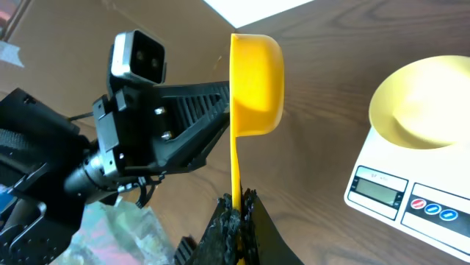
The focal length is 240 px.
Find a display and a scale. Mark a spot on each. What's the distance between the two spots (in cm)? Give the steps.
Display: pixel (379, 192), depth ≈ 32.3 cm
Scale: pixel (408, 188), depth ≈ 29.8 cm
Difference in the image plane ≈ 2.5 cm
Depth difference = 32.3 − 29.8 = 2.5 cm
Distance = √(difference in the image plane² + depth difference²) = √(2.5² + 2.5²) = 3.5 cm
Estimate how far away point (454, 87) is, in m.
0.28
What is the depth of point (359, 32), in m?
0.49
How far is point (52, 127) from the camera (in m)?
0.20
